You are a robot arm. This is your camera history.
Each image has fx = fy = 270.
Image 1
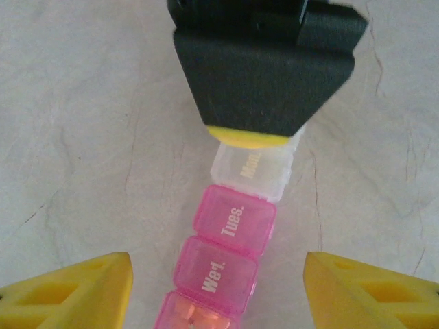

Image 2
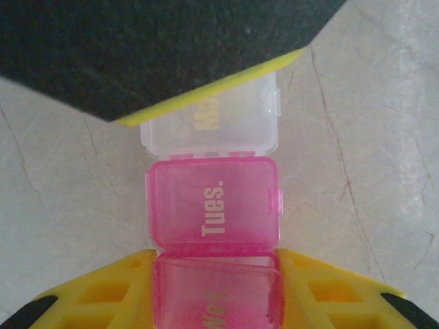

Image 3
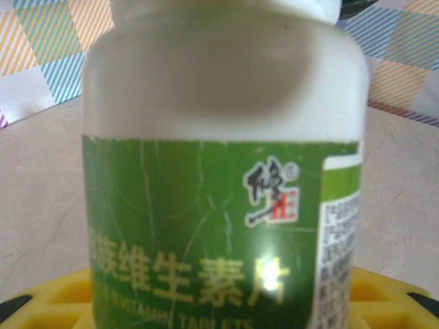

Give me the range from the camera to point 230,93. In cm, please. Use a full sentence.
Point 230,93 sits 4.6cm from the camera.

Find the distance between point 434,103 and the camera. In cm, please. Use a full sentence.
In camera coordinates, point 434,103 has a depth of 53.3cm.

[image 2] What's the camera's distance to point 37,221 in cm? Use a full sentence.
The camera depth at point 37,221 is 11.4cm.

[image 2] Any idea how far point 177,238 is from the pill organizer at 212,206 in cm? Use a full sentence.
A string stretched from point 177,238 to the pill organizer at 212,206 would measure 1.6cm.

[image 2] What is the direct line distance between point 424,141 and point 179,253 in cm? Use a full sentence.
The real-world distance between point 424,141 and point 179,253 is approximately 9.8cm.

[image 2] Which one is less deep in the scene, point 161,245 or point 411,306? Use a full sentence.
Looking at point 161,245 and point 411,306, what sits nearer the lens is point 411,306.

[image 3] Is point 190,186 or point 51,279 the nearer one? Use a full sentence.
Of point 190,186 and point 51,279, nearest the camera position is point 190,186.

